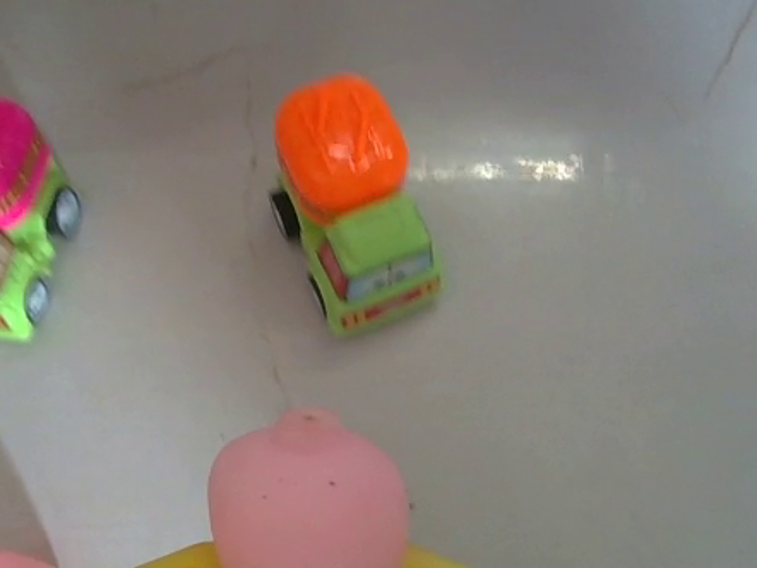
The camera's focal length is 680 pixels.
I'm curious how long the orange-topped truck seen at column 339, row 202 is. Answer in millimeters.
Around 55 millimeters

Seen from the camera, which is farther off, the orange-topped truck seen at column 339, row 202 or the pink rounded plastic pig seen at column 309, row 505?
The orange-topped truck

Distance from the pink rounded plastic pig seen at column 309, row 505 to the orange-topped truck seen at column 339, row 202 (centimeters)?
Around 7.8 centimeters

